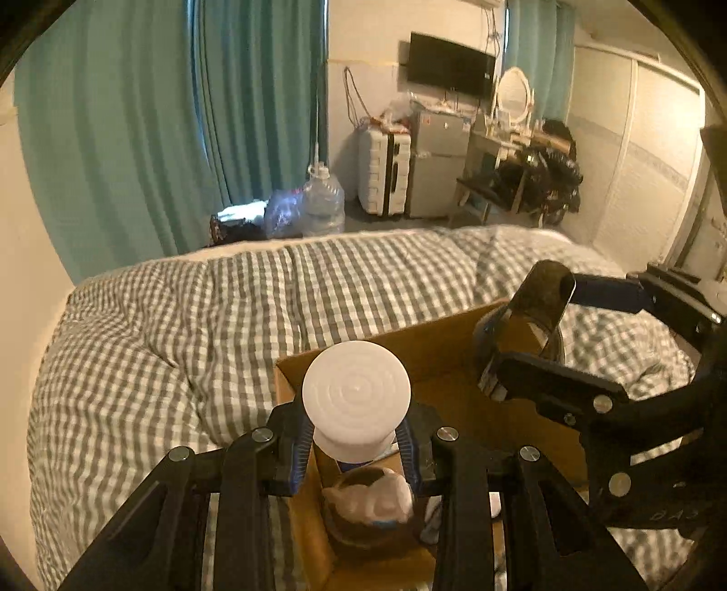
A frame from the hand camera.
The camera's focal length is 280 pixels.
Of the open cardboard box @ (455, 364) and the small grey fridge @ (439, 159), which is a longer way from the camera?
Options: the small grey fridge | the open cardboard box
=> the small grey fridge
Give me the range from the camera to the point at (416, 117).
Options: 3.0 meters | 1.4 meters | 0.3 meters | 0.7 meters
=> 1.4 meters
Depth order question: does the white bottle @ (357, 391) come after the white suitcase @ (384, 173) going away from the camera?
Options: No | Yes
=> No
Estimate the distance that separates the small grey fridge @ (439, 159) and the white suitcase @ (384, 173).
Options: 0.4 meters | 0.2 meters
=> 0.4 meters
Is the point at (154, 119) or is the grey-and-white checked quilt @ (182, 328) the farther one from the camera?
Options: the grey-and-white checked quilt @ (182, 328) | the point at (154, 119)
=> the point at (154, 119)
